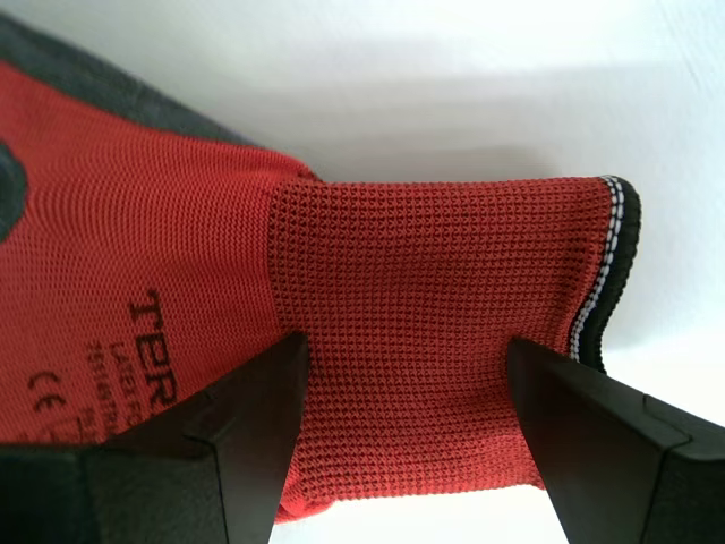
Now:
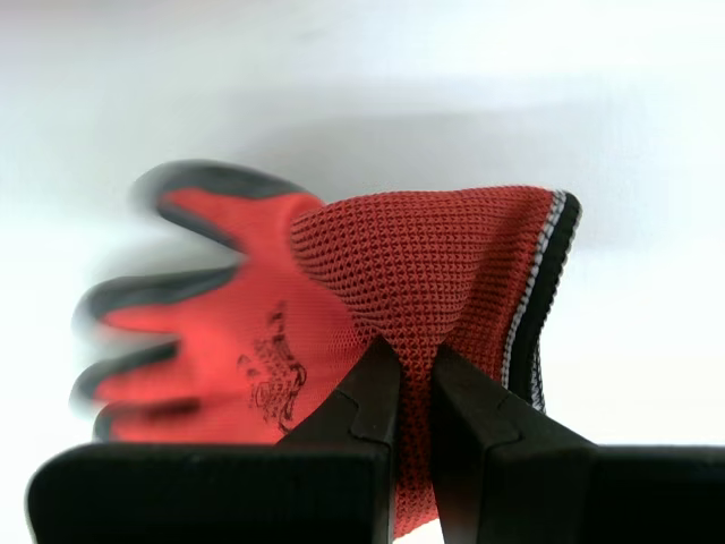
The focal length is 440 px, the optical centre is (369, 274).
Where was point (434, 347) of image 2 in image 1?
on the gripper
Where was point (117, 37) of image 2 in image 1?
out of view
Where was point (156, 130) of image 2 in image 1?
out of view
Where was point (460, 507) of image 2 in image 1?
on the gripper
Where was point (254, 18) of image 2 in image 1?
out of view
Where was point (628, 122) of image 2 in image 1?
out of view
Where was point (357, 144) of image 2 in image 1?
out of view
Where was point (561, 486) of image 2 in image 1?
on the gripper
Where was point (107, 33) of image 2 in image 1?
out of view
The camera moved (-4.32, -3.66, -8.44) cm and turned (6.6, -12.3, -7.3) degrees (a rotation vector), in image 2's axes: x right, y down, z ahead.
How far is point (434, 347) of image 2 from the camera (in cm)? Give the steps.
Match in image 1: it moves with the camera, so can't triangulate
Estimated depth ≈ 9.6 cm
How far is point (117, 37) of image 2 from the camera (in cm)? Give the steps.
Match in image 1: out of view, so can't triangulate
Estimated depth ≈ 22.1 cm
